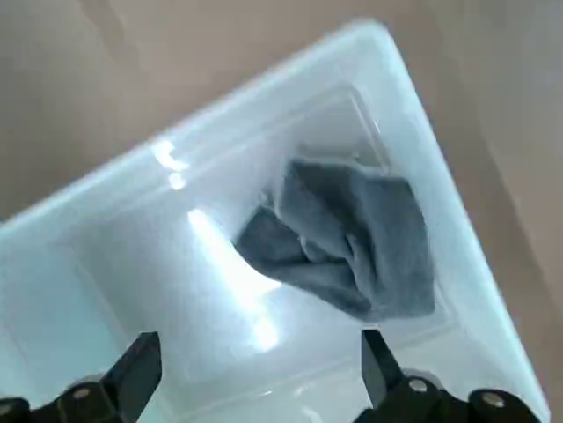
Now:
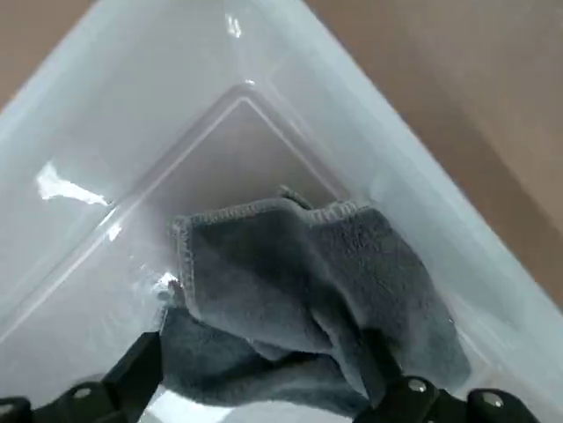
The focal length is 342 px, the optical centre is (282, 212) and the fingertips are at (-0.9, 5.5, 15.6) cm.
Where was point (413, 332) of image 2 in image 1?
[405, 258]
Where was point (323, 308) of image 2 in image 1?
[355, 233]
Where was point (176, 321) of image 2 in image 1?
[261, 218]
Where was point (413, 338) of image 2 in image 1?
[403, 262]
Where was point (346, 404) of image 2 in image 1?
[346, 304]
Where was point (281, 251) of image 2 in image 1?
[342, 190]
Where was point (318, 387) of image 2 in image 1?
[332, 286]
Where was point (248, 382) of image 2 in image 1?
[291, 268]
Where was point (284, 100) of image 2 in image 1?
[371, 100]
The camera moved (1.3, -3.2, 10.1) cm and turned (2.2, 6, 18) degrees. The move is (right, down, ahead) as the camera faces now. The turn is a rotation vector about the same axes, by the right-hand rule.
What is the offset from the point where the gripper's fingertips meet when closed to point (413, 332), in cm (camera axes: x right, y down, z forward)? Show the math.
Same point in image 1: (405, 258)
Lens distortion: small
Corrected for the turn = (405, 258) rotated by (-2.2, -6, -18) degrees = (377, 236)
Shift in y = 236 - 332 = -96 px
Pixels from centre = 236 - 212 = 24 px
Depth = (focal length * move down - pixels from centre * move ahead) / shift = (342 * (-3.2) - 24 * 10.1) / (-96) = (-1094.4 - 242.4) / (-96) = -1336.8 / (-96) = 13.9 cm
Right of the camera = (x - centre x) * depth / focal length = (413 - 282) * 13.9 / 342 = 5.3 cm
Down from the camera = (y - centre y) * depth / focal length = (332 - 212) * 13.9 / 342 = 4.9 cm
Offset = (right, down, depth) - fingertips = (5.3, 4.9, 13.9) - (-0.9, 5.5, 15.6) = (6.2, -0.6, -1.7) cm
If I closed now, would that point be between the fingertips? no
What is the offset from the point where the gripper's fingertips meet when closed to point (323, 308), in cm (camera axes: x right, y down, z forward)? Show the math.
Same point in image 1: (355, 233)
Lens distortion: small
Corrected for the turn = (355, 233) rotated by (-2.2, -6, -18) degrees = (324, 228)
Shift in y = 228 - 308 = -80 px
Pixels from centre = 228 - 212 = 16 px
Depth = (focal length * move down - pixels from centre * move ahead) / shift = (342 * (-3.2) - 16 * 10.1) / (-80) = (-1094.4 - 161.6) / (-80) = -1256 / (-80) = 15.7 cm
Right of the camera = (x - centre x) * depth / focal length = (323 - 282) * 15.7 / 342 = 1.9 cm
Down from the camera = (y - centre y) * depth / focal length = (308 - 212) * 15.7 / 342 = 4.4 cm
Offset = (right, down, depth) - fingertips = (1.9, 4.4, 15.7) - (-0.9, 5.5, 15.6) = (2.8, -1.1, 0.1) cm
If I closed now, would that point be between the fingertips? maybe
